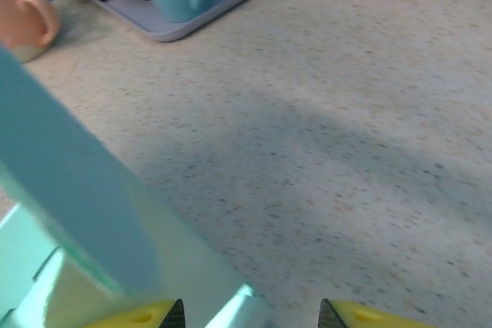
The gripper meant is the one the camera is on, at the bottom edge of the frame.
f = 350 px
| tool-frame planar TCP move to the purple tray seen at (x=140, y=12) (centimeters; positive means right and up) | [-13.8, +8.0] |
